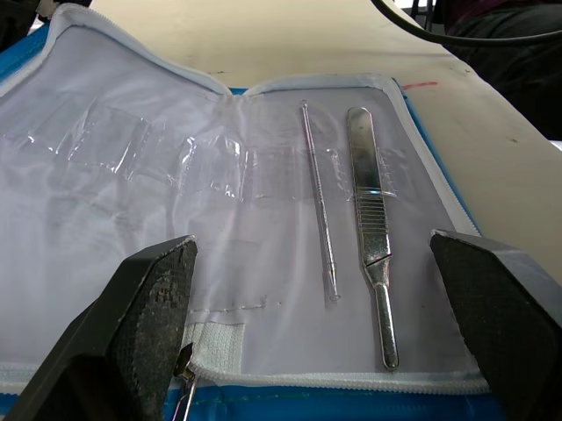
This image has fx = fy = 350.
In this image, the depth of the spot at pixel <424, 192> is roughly 4.6 in.
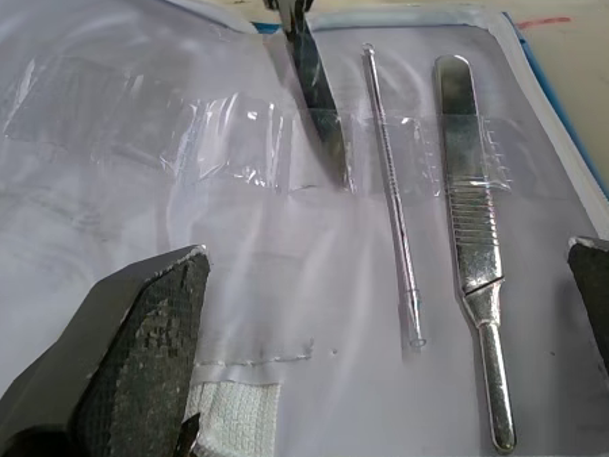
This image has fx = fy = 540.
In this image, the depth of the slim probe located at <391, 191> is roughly 4.6 in.
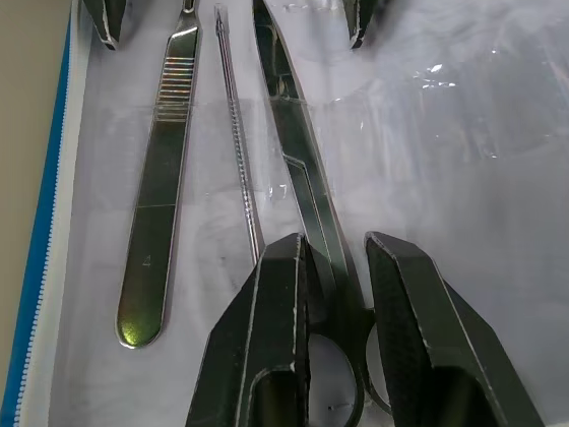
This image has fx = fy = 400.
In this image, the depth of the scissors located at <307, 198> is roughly 4.4 in.
